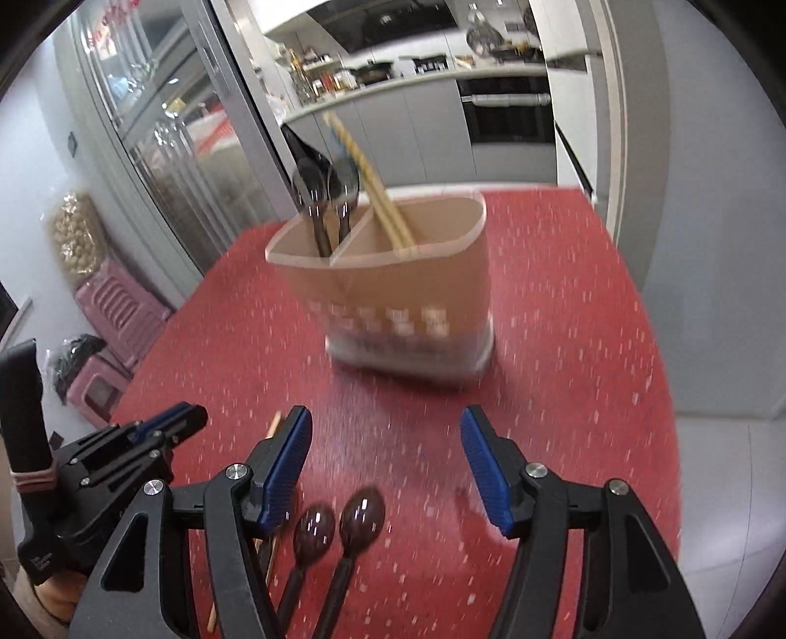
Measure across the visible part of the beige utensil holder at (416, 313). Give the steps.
True size ≈ 13.0 cm
Edges: (374, 215), (386, 371)
Apparent size = √((386 − 374)² + (371 − 215)²) = 156 px
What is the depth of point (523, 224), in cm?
37.1
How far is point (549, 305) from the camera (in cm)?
26.8
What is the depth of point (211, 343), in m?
0.40
